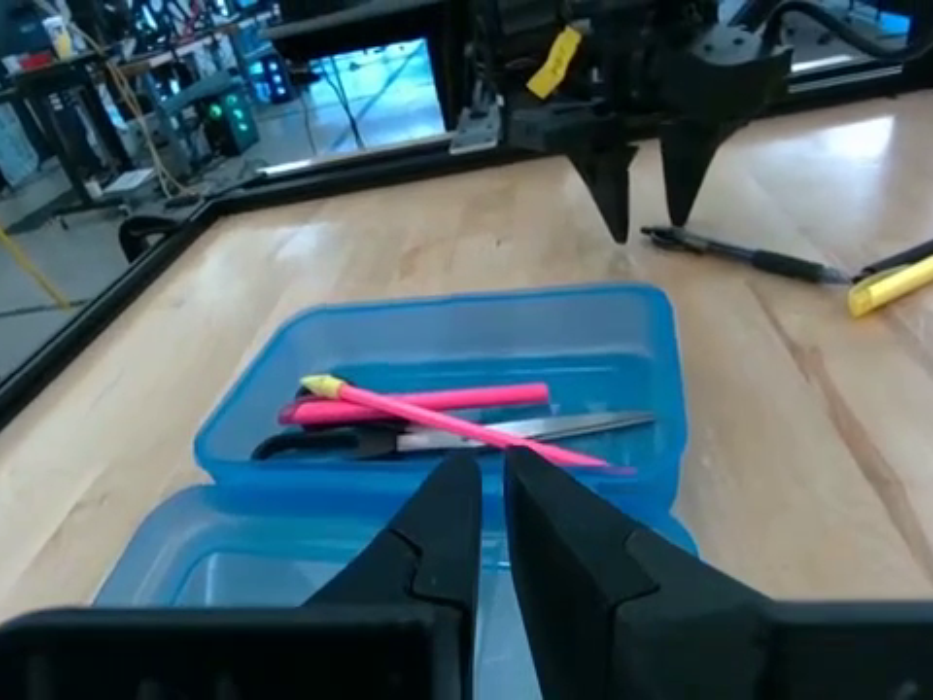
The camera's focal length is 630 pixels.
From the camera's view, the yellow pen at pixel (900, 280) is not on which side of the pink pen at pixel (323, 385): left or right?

left

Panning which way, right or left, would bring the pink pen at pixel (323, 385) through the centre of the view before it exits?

left

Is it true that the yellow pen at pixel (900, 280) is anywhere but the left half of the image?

yes

